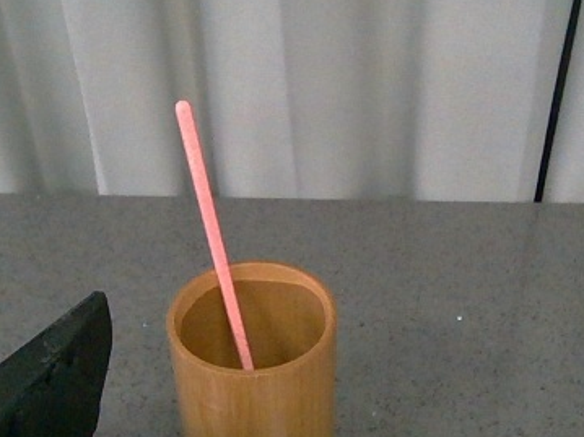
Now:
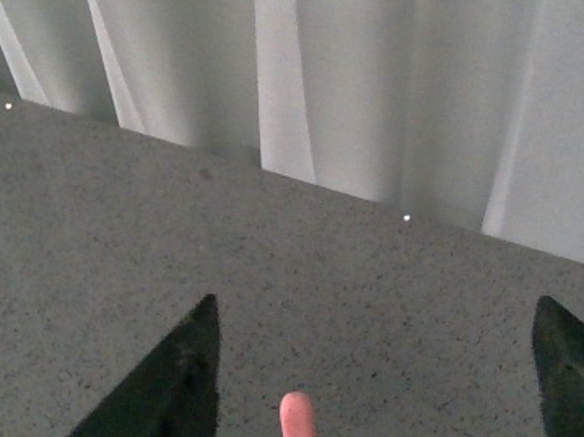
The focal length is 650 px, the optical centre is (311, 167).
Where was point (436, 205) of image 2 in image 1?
[68, 189]
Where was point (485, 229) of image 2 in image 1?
[98, 192]
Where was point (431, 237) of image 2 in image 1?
[55, 204]
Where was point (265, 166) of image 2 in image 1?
out of view
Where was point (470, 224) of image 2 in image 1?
[91, 193]
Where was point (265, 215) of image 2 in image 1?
out of view
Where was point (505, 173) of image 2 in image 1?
[92, 141]
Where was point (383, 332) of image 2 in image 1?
[11, 266]
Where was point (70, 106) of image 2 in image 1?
out of view
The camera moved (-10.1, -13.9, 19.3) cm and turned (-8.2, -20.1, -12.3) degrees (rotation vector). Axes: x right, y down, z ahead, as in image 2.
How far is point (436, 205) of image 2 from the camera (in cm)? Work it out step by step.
In image 1: (68, 189)
Lens distortion: small
Corrected for the turn = (68, 189) rotated by (8.2, 20.1, 12.3) degrees = (315, 71)
Disparity in y = 71 − 205 = -134 px
Pixels from centre = 71 − 167 = -96 px
Depth = (focal length × move down − pixels from centre × move ahead) ÷ disparity = (650 × (-13.9) − (-96) × 19.3) ÷ (-134) = (-9035 − (-1852.8)) ÷ (-134) = -7182.2 ÷ (-134) = 53.6 cm
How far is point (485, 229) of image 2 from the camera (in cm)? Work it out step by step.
In image 1: (98, 192)
Lens distortion: small
Corrected for the turn = (98, 192) rotated by (8.2, 20.1, 12.3) degrees = (341, 79)
Disparity in y = 79 − 229 = -150 px
Pixels from centre = 79 − 167 = -88 px
Depth = (focal length × move down − pixels from centre × move ahead) ÷ disparity = (650 × (-13.9) − (-88) × 19.3) ÷ (-150) = (-9035 − (-1698.4)) ÷ (-150) = -7336.6 ÷ (-150) = 48.9 cm
